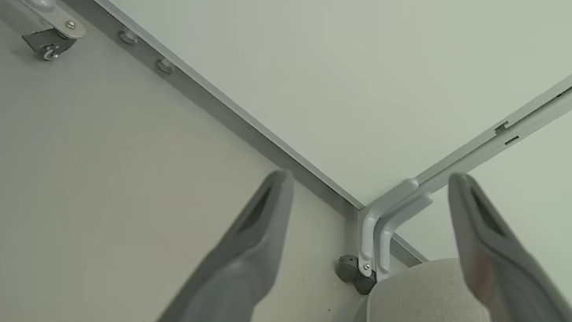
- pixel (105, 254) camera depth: 60.6 cm
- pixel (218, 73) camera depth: 84.4 cm
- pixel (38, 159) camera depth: 62.4 cm
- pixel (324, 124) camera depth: 88.0 cm
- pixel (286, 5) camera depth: 73.4 cm
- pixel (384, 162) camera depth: 91.9 cm
